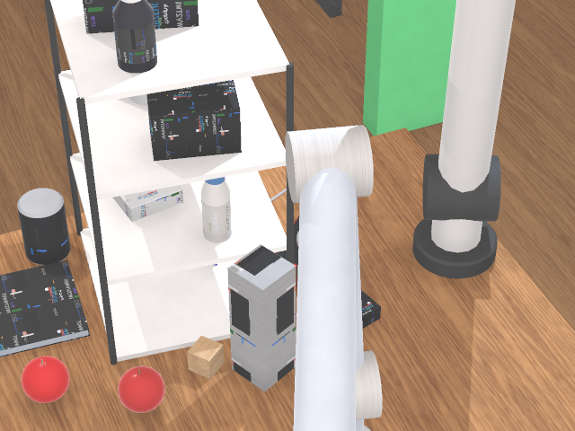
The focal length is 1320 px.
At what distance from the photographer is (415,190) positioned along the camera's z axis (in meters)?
2.302

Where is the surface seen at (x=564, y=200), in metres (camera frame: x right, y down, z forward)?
(0.738, -0.039, 3.502)

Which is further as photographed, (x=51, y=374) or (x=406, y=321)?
(x=406, y=321)

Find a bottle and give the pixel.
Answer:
(216, 210)

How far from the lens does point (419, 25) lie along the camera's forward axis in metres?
3.509

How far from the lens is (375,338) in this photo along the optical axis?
6.653 feet

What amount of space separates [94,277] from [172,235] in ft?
0.746

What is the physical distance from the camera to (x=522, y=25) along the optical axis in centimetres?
416.2

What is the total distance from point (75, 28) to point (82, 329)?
0.486m

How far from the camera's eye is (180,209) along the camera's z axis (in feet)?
6.572

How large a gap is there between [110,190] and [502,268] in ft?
2.315

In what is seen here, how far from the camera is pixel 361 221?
2.240 m

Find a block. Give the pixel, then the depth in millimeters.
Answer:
(206,356), 1946 millimeters

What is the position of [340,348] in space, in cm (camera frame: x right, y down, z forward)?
(5.9, 14.9, 147.3)

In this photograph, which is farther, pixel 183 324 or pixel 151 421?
pixel 183 324

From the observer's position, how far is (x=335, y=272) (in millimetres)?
1522

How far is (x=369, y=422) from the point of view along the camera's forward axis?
1.900m

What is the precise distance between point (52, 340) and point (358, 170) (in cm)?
65.6

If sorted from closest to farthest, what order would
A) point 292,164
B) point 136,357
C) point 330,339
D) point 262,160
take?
point 330,339 → point 292,164 → point 262,160 → point 136,357
